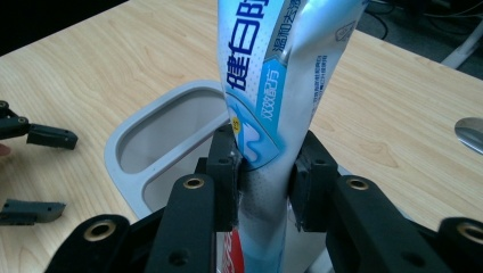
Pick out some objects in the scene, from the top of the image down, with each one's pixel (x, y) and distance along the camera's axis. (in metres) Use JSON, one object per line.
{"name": "shiny metal object", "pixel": [468, 131], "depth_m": 0.256}
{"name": "gray plastic container", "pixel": [163, 142], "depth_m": 0.145}

